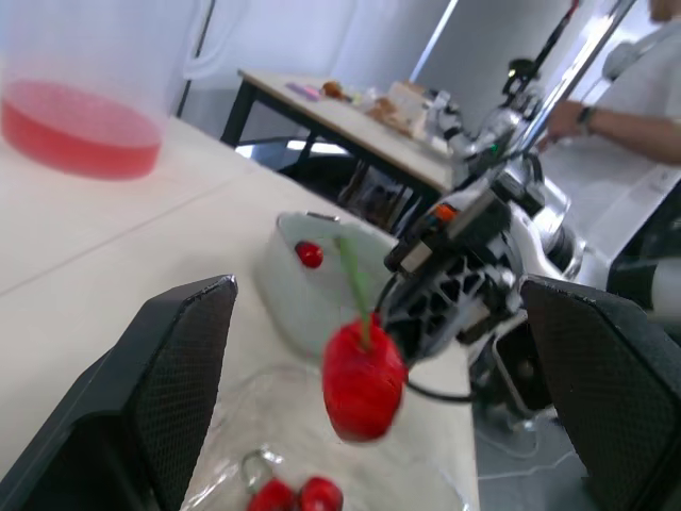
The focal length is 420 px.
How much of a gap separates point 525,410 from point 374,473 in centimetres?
15.7

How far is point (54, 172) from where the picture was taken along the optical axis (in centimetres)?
44.7

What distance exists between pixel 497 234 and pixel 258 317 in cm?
26.8

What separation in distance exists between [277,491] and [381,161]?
1.149 meters

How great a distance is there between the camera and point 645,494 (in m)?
0.063

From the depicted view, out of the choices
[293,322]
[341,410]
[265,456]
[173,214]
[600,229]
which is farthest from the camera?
[600,229]

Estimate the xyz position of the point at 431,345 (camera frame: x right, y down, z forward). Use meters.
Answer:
(0.044, 0.043, 0.204)

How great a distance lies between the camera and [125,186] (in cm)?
48.5

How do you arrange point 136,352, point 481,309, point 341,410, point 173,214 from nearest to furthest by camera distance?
point 136,352
point 341,410
point 481,309
point 173,214

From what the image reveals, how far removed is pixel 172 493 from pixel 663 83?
45.25 inches

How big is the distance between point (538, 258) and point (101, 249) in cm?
36.1

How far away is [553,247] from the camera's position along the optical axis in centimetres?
30.2

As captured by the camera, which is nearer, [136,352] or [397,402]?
[136,352]

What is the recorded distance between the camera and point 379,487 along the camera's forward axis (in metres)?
0.306

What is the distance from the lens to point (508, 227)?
18.9 centimetres

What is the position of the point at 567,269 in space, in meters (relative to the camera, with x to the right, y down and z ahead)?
(0.166, 0.010, 0.306)

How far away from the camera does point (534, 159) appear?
0.807 ft

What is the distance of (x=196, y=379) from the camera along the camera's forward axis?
0.075m

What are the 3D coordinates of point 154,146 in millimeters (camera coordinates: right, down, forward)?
(-232, -137, 518)

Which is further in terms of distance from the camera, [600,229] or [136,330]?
[600,229]

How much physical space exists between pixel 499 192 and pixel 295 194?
0.556 metres

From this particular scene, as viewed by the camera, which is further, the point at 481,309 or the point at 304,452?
the point at 304,452

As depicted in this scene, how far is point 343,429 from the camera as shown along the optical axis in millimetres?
126
